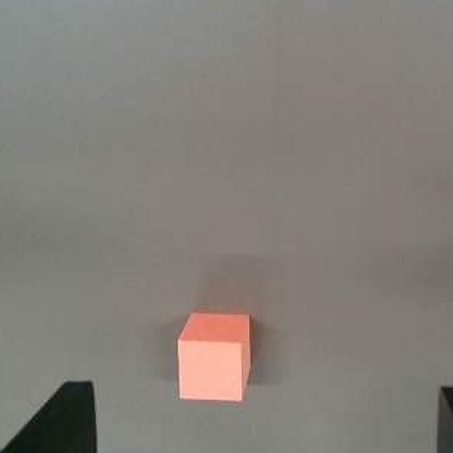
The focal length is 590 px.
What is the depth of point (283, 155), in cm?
56.1
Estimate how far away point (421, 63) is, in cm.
53.6
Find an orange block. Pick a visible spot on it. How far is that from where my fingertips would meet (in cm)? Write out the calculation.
Where the fingertips would meet: at (272, 397), depth ≈ 16.4 cm
Orange block: at (213, 341), depth ≈ 55.7 cm
Ahead = object depth - fingertip depth = 55.7 - 16.4 = 39.3 cm
Right of the fingertips ≈ -8.1 cm
Down from the fingertips ≈ 9.0 cm
Straight-line distance = √(ahead² + right² + down²) = √(39.3² + (-8.1)² + 9.0²) = 41.1 cm
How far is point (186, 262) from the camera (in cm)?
59.3
